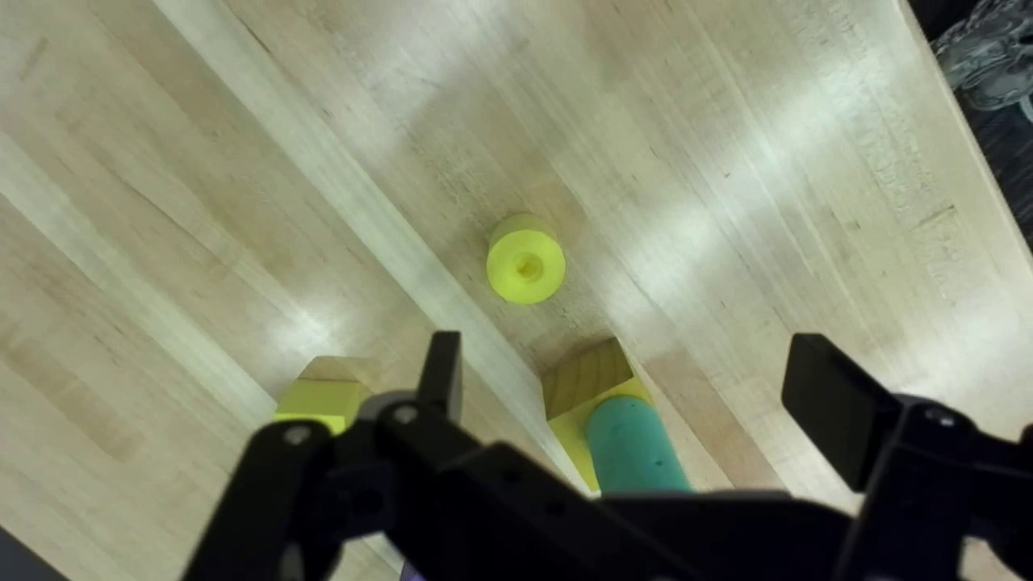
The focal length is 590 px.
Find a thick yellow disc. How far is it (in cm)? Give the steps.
Location: (525, 252)
Endpoints: (487, 259), (564, 259)
Span in pixels = 564 - 487 = 77 px
Physical span ≈ 3.6 cm
Distance = focal length · physical span / span in pixels = 590 · 3.6 / 77 = 27.6 cm
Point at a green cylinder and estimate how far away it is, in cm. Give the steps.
Location: (629, 445)
Endpoints: (592, 459), (668, 440)
Span in pixels = √((668 - 592)² + (459 - 440)²) = 78 px
Physical span ≈ 3.5 cm
Distance = focal length · physical span / span in pixels = 590 · 3.5 / 78 = 26.5 cm
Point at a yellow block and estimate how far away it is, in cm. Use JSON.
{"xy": [593, 378], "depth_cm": 31.0}
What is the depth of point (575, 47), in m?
0.288
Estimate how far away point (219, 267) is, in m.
0.320
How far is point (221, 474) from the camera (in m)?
0.363
